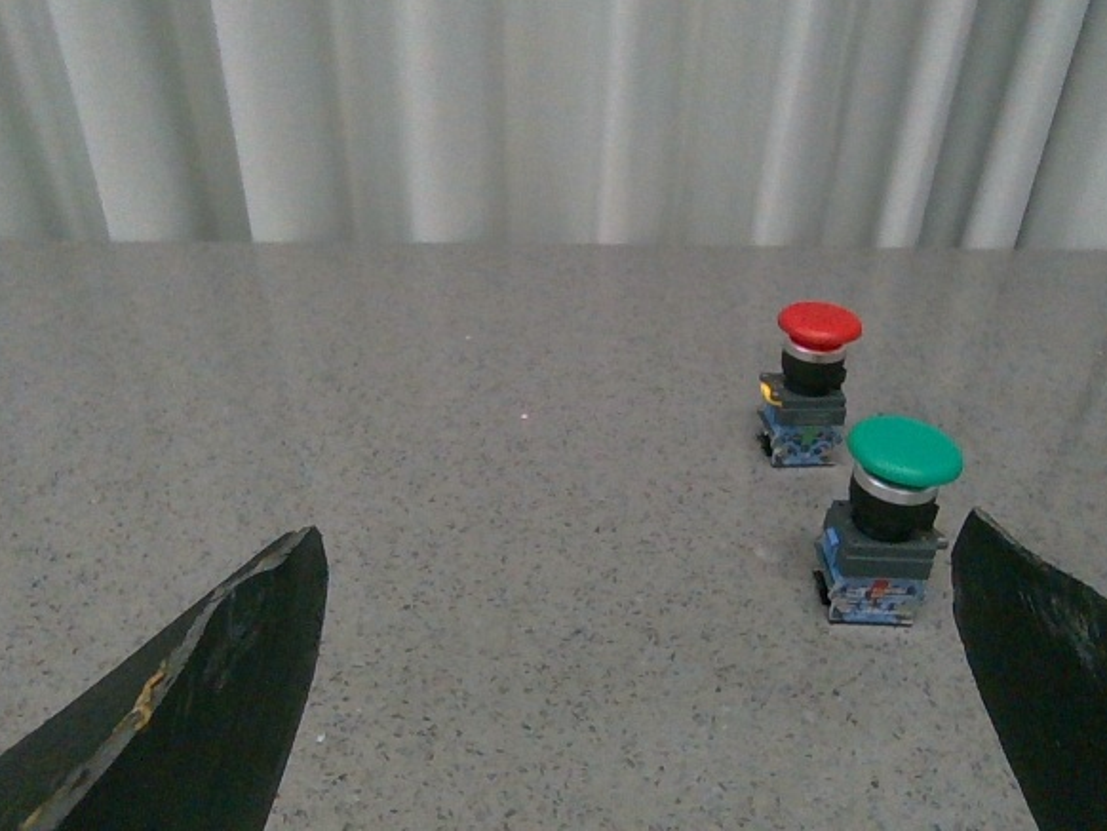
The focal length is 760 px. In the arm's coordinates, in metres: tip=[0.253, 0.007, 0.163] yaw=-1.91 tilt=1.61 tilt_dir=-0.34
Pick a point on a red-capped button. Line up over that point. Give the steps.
Red-capped button: pixel (816, 326)
Going straight down, the gripper lands: below the picture
Offset right in the picture ≈ 0.111 m
Offset up in the picture ≈ 0.238 m
Picture right, in the arm's axes = (cos(yaw), sin(yaw)) = (cos(-1.91), sin(-1.91)) = (-0.333, -0.943)
Picture up, in the arm's axes = (-sin(yaw), cos(yaw)) = (0.943, -0.333)
Move = offset right * picture right + offset up * picture up = 0.111 * (-0.333, -0.943) + 0.238 * (0.943, -0.333) = (0.187, -0.184) m
Goal = tip + move = (0.253, 0.007) + (0.187, -0.184) = (0.440, -0.177) m
Distance to move = sqrt(0.187^2 + (-0.184)^2) = 0.262 m
Lined up before the move (within 0.02 m)? 0.262 >= 0.02, so no
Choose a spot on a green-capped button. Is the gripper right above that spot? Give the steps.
Green-capped button: pixel (906, 451)
Going straight down, the gripper lands: below the picture
Offset right in the picture ≈ 0.114 m
Offset up in the picture ≈ 0.142 m
Picture right, in the arm's axes = (cos(yaw), sin(yaw)) = (cos(-1.91), sin(-1.91)) = (-0.333, -0.943)
Picture up, in the arm's axes = (-sin(yaw), cos(yaw)) = (0.943, -0.333)
Move = offset right * picture right + offset up * picture up = 0.114 * (-0.333, -0.943) + 0.142 * (0.943, -0.333) = (0.096, -0.155) m
Goal = tip + move = (0.253, 0.007) + (0.096, -0.155) = (0.349, -0.148) m
Distance to move = sqrt(0.096^2 + (-0.155)^2) = 0.182 m
Lined up (within 0.02 m)? 0.182 >= 0.02, so no
